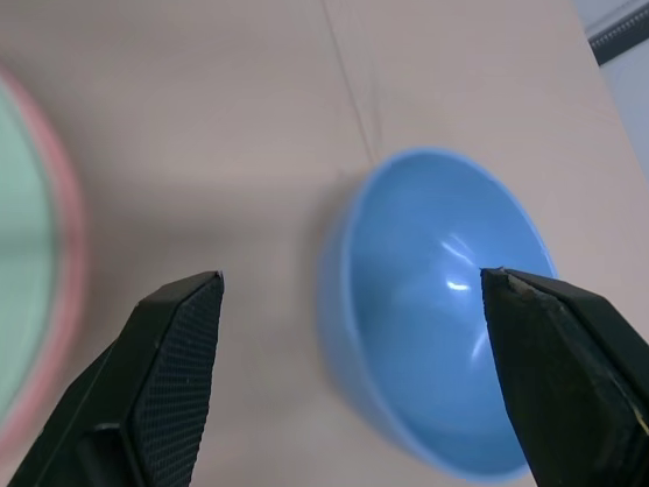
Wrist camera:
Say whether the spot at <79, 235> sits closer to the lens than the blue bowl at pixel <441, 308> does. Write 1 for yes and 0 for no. 1
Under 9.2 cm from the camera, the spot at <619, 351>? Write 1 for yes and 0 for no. 1
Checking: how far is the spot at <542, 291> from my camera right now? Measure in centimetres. Approximately 8.1 cm.
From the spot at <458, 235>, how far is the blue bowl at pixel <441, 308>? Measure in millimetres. 44 mm or so.
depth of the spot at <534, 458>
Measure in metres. The spot at <534, 458> sits about 0.078 m away.
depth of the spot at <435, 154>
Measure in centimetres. Roughly 24.2 cm.
